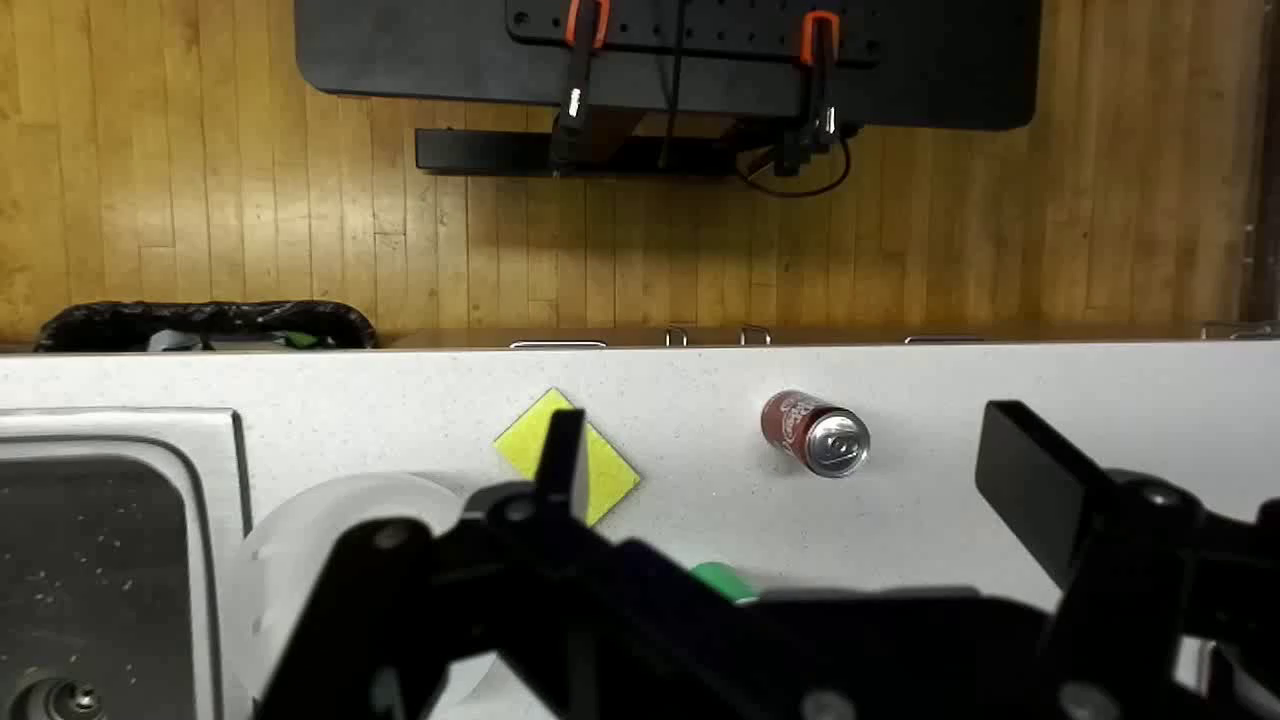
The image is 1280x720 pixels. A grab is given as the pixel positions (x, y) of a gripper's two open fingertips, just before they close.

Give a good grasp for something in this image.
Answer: [[311, 469], [343, 529]]

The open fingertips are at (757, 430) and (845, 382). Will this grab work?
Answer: No

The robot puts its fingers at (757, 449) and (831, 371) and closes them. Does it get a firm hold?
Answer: No

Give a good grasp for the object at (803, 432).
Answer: [[803, 480], [842, 394]]

